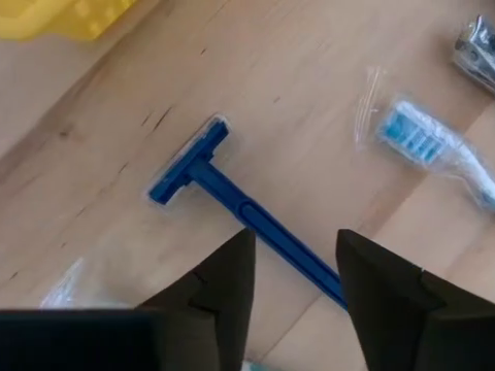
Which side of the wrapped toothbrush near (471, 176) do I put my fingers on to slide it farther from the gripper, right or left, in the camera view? Left.
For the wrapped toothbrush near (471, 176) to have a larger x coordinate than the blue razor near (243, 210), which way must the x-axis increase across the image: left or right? Right.
